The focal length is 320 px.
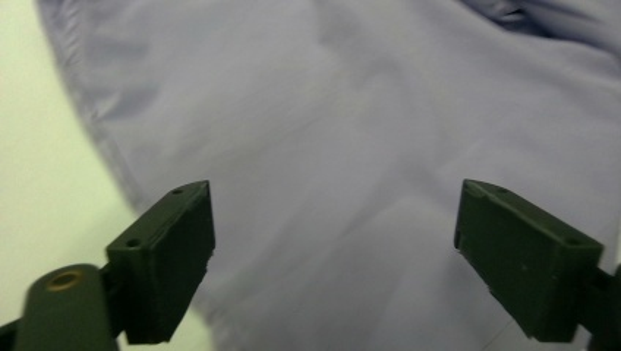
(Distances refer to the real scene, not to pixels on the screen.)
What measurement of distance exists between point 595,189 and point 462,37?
106 millimetres

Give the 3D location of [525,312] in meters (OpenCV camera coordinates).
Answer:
(0.048, 0.030, 0.070)

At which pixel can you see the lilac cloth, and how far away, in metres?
[330,119], 0.164 metres

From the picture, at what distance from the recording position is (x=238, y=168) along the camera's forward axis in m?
0.15

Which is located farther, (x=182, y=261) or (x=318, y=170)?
(x=318, y=170)

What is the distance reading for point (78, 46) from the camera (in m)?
0.19

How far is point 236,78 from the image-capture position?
0.581 ft

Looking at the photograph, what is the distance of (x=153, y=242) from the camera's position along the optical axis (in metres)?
0.07

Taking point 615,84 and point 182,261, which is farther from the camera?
point 615,84

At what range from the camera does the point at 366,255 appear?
135mm

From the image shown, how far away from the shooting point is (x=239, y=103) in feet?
0.56

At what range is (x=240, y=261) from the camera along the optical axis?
135 mm

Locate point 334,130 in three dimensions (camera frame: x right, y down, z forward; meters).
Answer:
(0.012, -0.023, 0.162)

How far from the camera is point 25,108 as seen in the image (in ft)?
0.56

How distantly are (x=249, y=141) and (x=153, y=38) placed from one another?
9.8 cm

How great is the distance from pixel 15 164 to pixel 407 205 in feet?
0.63

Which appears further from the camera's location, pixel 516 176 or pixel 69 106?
pixel 69 106
